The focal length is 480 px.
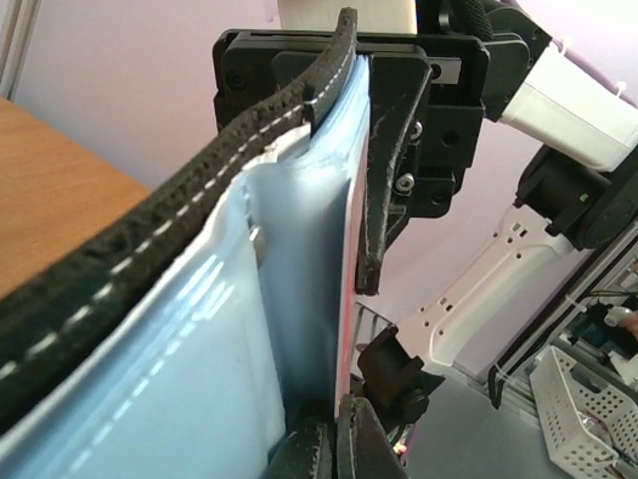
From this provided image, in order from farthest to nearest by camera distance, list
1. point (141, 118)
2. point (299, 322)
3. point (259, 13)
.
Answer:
1. point (141, 118)
2. point (259, 13)
3. point (299, 322)

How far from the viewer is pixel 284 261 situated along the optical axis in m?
0.088

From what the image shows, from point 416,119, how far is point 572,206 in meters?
0.343

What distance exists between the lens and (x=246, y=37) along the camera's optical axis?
0.174 m

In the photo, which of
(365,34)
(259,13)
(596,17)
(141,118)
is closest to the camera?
(365,34)

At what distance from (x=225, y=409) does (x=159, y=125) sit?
2.654ft

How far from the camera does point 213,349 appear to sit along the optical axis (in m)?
0.071

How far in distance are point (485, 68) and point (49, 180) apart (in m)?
0.679

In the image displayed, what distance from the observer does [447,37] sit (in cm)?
17.5

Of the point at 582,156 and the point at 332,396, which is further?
the point at 582,156

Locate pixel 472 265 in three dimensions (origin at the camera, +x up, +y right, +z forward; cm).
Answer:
(-2.7, 16.0, 49.1)

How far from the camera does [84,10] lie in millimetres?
775

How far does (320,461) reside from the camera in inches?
2.73

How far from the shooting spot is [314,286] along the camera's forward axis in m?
0.093

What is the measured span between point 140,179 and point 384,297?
48.1cm

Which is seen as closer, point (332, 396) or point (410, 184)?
point (332, 396)

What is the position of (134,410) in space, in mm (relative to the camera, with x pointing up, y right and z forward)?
(-22, -23, 60)

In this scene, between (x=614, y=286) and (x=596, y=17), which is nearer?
(x=596, y=17)

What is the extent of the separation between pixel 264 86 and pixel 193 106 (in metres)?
0.670

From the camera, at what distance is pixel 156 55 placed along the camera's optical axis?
0.778 meters

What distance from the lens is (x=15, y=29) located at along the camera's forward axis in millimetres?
790

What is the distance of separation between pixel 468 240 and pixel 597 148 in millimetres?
421

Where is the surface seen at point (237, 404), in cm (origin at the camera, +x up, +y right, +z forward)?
(-2.8, -1.4, 7.9)
